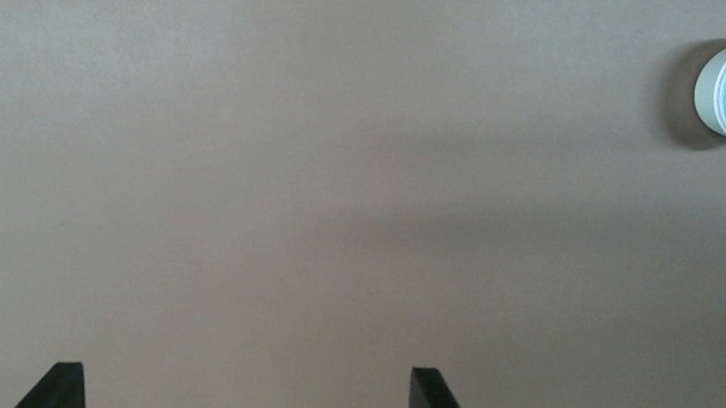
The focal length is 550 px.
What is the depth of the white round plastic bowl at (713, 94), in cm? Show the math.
Actual size ≈ 7.7 cm
Edges: (714, 56), (714, 130)
Apparent size = 130 − 56 = 74 px
Depth = focal length × actual size ÷ apparent size = 550 × 7.7 ÷ 74 = 57.2 cm
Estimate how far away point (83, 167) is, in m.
0.609
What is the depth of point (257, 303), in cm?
63.5
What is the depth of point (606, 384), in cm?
64.9
